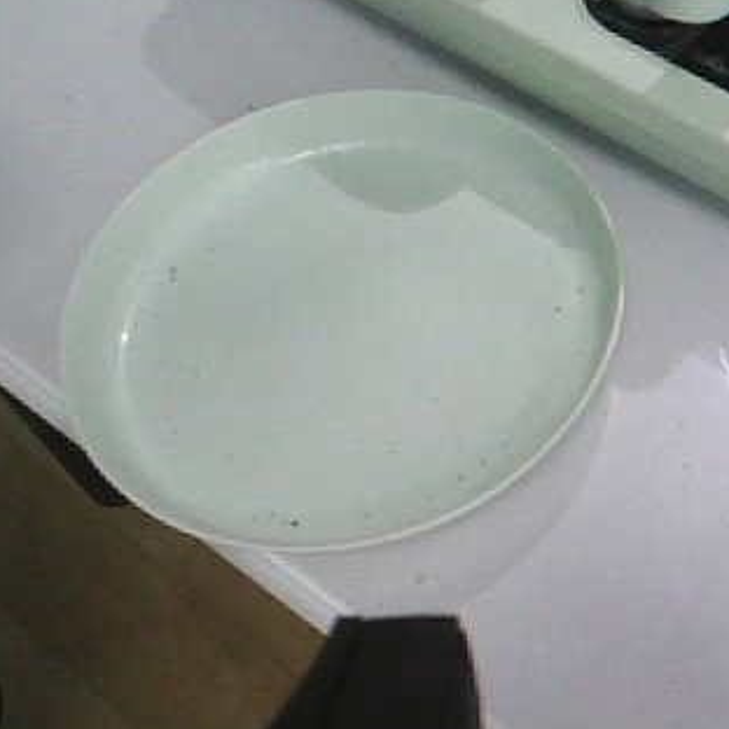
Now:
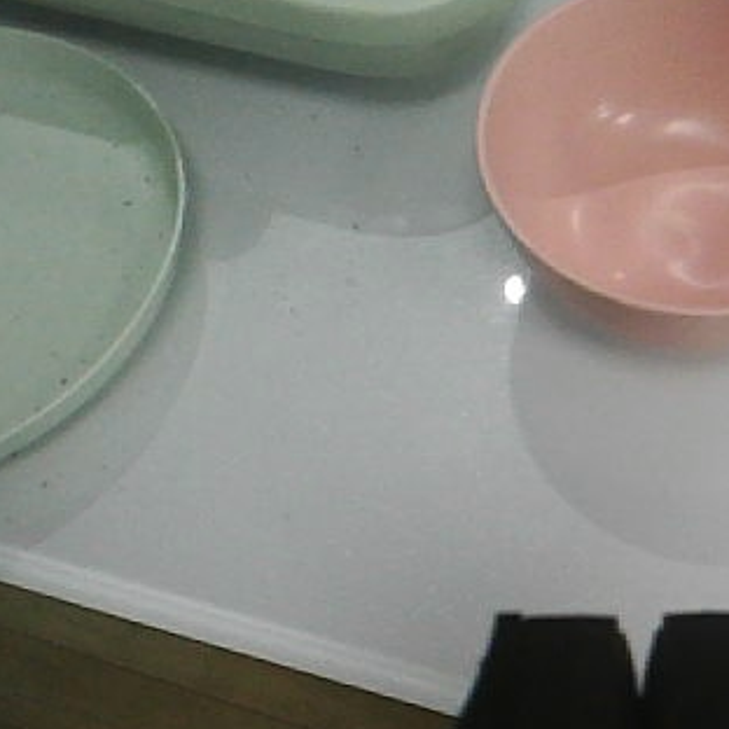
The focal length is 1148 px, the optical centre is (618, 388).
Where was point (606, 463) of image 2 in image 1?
out of view
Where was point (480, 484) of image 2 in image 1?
out of view
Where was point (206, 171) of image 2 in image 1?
[634, 294]
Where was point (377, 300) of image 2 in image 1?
out of view
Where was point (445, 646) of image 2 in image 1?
out of view
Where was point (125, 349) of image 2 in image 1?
[526, 468]
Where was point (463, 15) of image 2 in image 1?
out of view
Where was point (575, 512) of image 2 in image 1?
out of view
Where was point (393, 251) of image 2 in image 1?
out of view
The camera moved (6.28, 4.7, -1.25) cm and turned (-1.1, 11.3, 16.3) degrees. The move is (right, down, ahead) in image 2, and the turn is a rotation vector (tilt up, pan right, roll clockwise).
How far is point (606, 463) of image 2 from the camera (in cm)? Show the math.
In image 1: out of view, so can't triangulate
Estimated depth ≈ 35.9 cm
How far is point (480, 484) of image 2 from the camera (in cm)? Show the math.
In image 1: out of view, so can't triangulate
Estimated depth ≈ 35.5 cm
